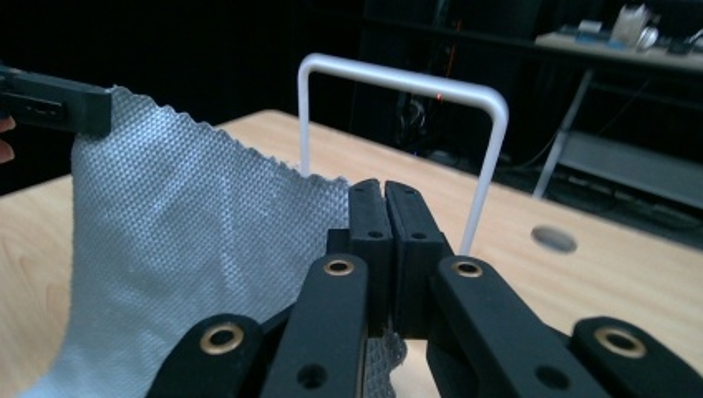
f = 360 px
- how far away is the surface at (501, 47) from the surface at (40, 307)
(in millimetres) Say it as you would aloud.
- One thousand one hundred five millimetres.
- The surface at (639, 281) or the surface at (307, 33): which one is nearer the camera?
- The surface at (639, 281).
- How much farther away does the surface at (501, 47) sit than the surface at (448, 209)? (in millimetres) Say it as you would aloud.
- Five hundred forty millimetres.
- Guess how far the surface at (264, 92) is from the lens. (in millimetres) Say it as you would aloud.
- One thousand five hundred seven millimetres.
